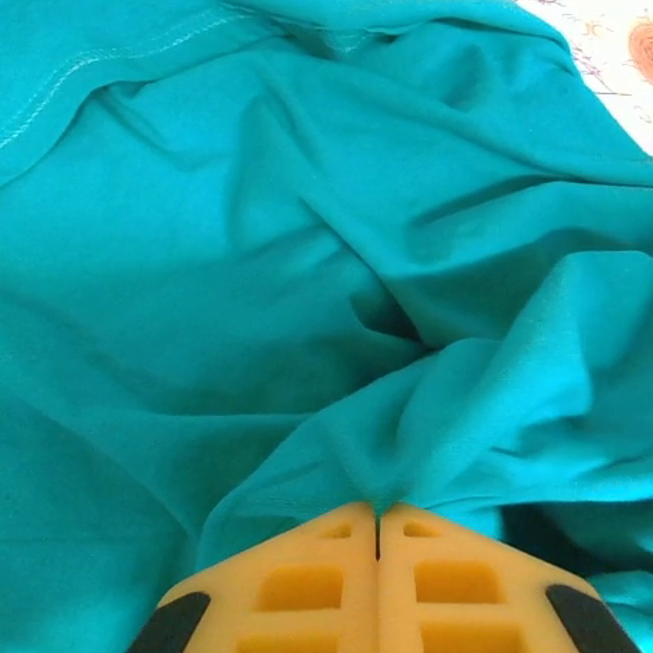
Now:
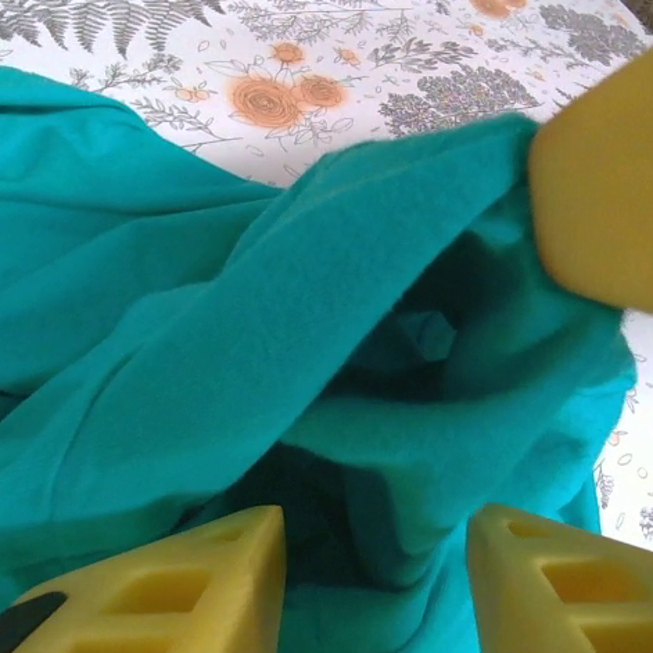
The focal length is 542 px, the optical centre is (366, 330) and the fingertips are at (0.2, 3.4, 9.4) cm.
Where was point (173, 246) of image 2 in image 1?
[585, 222]
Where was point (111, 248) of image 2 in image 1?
[532, 211]
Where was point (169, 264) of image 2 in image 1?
[578, 244]
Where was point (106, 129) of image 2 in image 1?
[534, 63]
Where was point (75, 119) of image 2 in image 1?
[505, 44]
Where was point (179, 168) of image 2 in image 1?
[595, 127]
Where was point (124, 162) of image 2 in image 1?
[541, 107]
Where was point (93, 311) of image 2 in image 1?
[514, 278]
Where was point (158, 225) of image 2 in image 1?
[577, 195]
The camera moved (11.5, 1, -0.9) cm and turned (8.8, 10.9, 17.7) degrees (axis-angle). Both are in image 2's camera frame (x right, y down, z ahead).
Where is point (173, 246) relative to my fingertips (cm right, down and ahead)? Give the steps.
Match in image 1: (585, 222)
Lens distortion: small
Without the rotation = (585, 222) rotated by (-8.8, -10.9, -17.7) degrees = (443, 267)
Shift in x = 443 - 173 = 270 px
Pixels from centre = 443 - 366 = 77 px
Depth = (focal length · move right - pixels from centre · move ahead) / shift = (542 · 11.5 - 77 · (-0.9)) / 270 = (6233 - (-69.3)) / 270 = 6302.3 / 270 = 23.3 cm
Right of the camera = (x - centre x) · depth / focal length = (173 - 366) · 23.3 / 542 = -8.3 cm
Down from the camera = (y - centre y) · depth / focal length = (246 - 330) · 23.3 / 542 = -3.6 cm
From the fingertips = (right, down, depth) - fingertips = (-8.3, -3.6, 23.3) - (0.2, 3.4, 9.4) = (-8.5, -7.0, 13.9) cm
Would closing now pinch that exact spot? no
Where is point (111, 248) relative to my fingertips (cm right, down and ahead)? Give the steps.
Match in image 1: (532, 211)
Lens distortion: small
Without the rotation = (532, 211) rotated by (-8.8, -10.9, -17.7) degrees = (394, 271)
Shift in x = 394 - 111 = 283 px
Pixels from centre = 394 - 366 = 28 px
Depth = (focal length · move right - pixels from centre · move ahead) / shift = (542 · 11.5 - 28 · (-0.9)) / 283 = (6233 - (-25.2)) / 283 = 6258.2 / 283 = 22.1 cm
Right of the camera = (x - centre x) · depth / focal length = (111 - 366) · 22.1 / 542 = -10.4 cm
Down from the camera = (y - centre y) · depth / focal length = (248 - 330) · 22.1 / 542 = -3.3 cm
From the fingertips = (right, down, depth) - fingertips = (-10.4, -3.3, 22.1) - (0.2, 3.4, 9.4) = (-10.6, -6.7, 12.7) cm
Would closing now pinch that exact spot? no
